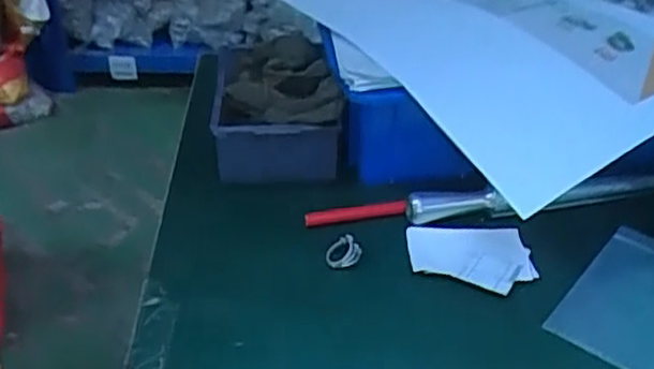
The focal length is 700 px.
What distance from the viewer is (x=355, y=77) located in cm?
49.5

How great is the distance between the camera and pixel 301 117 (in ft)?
1.734

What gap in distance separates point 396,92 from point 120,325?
1252 millimetres

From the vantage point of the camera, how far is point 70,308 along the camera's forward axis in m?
1.638

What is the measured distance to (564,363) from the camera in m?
0.398

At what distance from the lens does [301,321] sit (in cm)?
42.4

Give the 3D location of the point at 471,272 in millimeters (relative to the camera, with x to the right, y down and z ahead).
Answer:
(94, 57, 454)

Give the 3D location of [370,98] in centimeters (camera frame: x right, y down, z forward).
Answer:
(3.1, -6.1, 49.5)

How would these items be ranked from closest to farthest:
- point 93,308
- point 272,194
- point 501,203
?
point 501,203, point 272,194, point 93,308

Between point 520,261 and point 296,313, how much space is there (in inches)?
5.91

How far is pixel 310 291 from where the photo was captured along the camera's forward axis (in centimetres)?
44.4

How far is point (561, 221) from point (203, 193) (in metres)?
0.286

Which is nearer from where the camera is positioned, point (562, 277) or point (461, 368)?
point (461, 368)

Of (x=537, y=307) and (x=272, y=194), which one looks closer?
(x=537, y=307)

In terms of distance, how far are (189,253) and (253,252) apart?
0.056m

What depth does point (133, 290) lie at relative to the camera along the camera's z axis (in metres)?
1.587

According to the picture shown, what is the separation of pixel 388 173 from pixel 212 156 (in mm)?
156

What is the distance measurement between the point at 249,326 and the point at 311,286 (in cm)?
4.9

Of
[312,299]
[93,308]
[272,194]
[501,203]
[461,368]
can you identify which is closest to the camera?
[461,368]

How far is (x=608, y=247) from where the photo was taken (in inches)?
18.50

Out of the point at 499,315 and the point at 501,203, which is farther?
the point at 501,203

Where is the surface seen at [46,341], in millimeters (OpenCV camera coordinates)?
(-669, 375, 1673)

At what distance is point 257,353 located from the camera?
40.9cm
